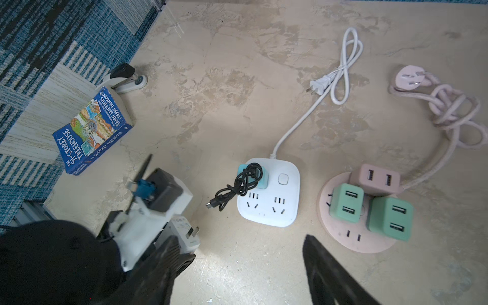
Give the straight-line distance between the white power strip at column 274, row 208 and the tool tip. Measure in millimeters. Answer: 185 millimeters from the fingertips.
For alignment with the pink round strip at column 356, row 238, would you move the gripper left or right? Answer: Right.
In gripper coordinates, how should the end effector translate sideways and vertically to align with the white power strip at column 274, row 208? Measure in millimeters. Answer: It's 55 millimeters to the right and 109 millimeters down in the gripper's frame.
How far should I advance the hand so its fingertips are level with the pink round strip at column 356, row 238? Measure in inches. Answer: That'd be 3.6 inches.
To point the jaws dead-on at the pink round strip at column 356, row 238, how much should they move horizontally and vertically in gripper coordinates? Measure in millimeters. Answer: The alignment correction needed for the pink round strip at column 356, row 238 in the end effector's frame is 156 millimeters to the right and 113 millimeters down.
